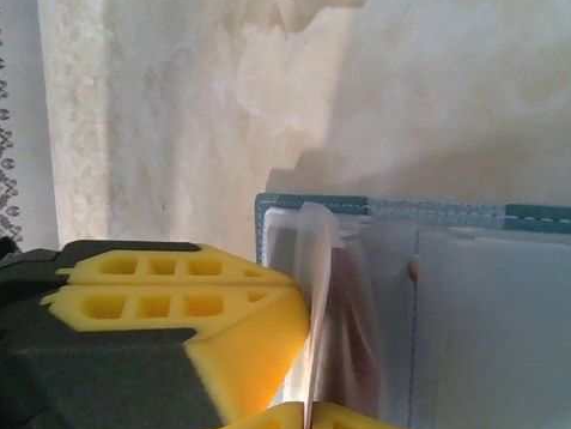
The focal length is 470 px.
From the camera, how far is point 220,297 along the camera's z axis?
0.12 m

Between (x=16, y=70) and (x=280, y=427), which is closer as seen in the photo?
(x=280, y=427)

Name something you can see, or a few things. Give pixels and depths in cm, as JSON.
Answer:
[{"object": "card", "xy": [322, 303], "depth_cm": 12.2}]

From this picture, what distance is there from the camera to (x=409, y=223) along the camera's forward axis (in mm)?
113

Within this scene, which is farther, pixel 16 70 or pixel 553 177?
pixel 16 70

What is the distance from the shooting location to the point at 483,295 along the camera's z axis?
9.5 cm

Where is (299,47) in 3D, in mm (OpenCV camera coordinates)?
(5, -51, 147)

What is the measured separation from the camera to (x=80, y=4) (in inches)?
14.91

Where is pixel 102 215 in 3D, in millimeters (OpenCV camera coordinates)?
(-146, 1, 381)

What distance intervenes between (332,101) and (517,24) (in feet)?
0.18

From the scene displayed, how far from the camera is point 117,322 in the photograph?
10.7 centimetres

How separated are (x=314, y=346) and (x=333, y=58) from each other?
0.08 metres

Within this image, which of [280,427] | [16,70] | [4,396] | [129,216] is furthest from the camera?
[16,70]

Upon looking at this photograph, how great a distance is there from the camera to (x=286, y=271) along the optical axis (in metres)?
0.15

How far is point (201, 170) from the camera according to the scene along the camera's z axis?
215mm

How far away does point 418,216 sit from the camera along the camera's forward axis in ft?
0.36

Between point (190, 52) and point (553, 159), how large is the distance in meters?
0.17
